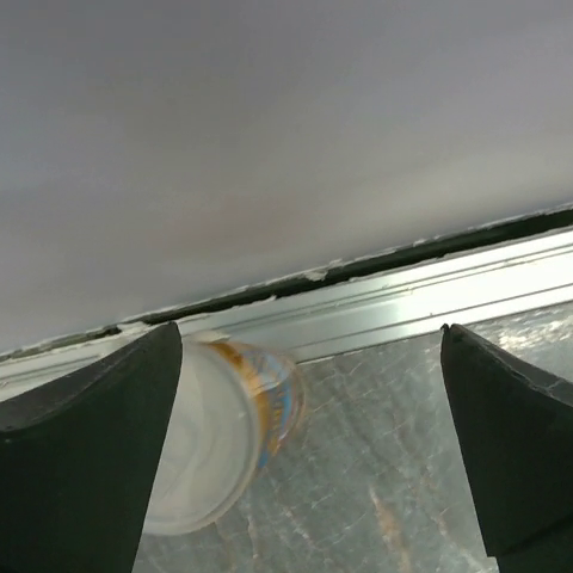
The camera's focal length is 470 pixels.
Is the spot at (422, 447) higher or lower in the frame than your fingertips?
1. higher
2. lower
2. lower
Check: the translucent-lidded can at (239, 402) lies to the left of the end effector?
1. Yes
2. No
1. Yes
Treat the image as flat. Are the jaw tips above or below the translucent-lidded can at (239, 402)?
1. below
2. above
2. above
